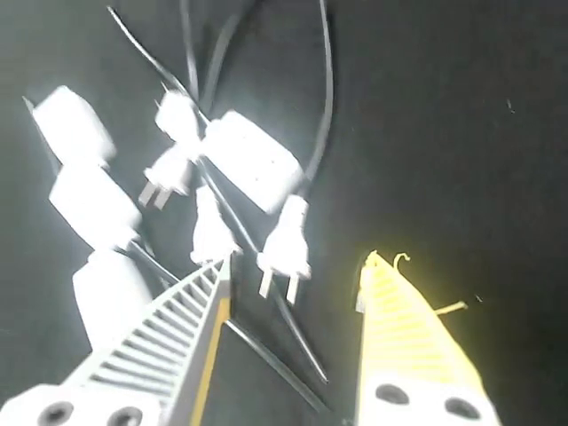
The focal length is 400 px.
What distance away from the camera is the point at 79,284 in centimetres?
20.8

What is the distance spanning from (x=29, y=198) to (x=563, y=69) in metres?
0.336

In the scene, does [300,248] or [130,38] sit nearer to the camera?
[300,248]

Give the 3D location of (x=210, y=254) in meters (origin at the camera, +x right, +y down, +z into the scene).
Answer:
(-0.032, 0.024, 0.204)

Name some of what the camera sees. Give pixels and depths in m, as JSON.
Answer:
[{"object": "white socket block", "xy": [253, 159], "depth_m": 0.204}]

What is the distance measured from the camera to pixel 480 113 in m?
0.199

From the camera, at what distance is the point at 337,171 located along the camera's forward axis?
0.211 m

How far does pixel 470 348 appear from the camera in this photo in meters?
0.167

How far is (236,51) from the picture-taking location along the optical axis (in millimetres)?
263

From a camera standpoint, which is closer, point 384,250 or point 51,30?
point 384,250

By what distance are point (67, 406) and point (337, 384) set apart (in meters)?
0.132

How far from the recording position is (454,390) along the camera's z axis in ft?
0.243

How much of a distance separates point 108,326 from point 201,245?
0.057 meters

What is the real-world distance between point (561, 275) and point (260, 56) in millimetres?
197

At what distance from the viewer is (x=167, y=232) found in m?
0.234

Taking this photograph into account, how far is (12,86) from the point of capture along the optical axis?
35.0 centimetres

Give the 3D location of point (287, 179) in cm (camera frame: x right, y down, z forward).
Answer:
(0.6, -1.3, 19.4)

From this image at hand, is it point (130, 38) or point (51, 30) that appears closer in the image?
point (130, 38)
